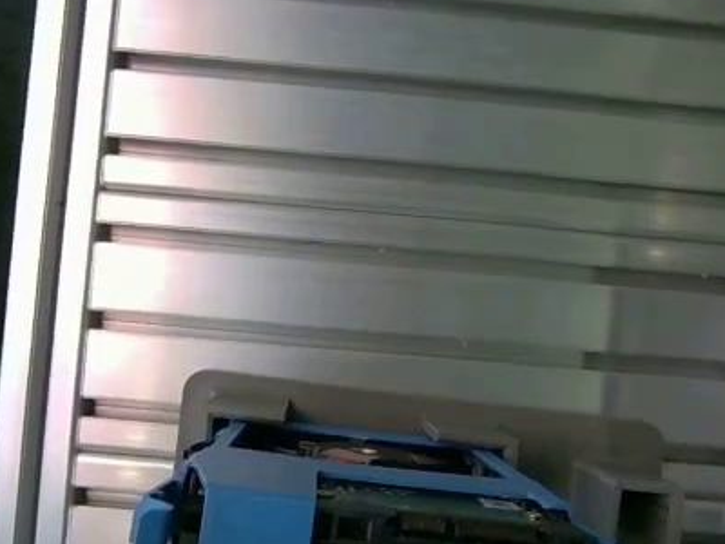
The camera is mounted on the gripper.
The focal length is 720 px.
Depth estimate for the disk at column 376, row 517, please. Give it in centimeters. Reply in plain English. Looking through the camera, the disk at column 376, row 517 is about 16.9 cm away.
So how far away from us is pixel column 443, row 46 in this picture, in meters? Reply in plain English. Pixel column 443, row 46 appears at a camera distance of 0.338 m.
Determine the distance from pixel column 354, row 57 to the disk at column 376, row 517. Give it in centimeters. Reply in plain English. The straight-line distance between pixel column 354, row 57 and the disk at column 376, row 517 is 22.9 cm.
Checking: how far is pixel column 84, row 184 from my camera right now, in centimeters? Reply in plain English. The distance between the lens and pixel column 84, row 184 is 32.4 cm.
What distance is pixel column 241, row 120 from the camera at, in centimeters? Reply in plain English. The z-distance from the camera to pixel column 241, row 120 is 33.0 cm.
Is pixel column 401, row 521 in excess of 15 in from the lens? no
